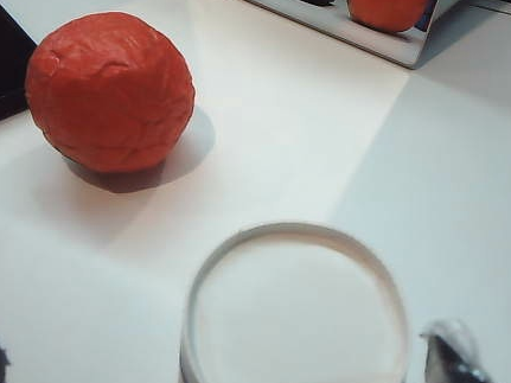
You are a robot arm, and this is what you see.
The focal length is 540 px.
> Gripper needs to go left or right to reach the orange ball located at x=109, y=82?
Left.
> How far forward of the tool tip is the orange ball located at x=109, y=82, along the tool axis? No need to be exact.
About 5 in.
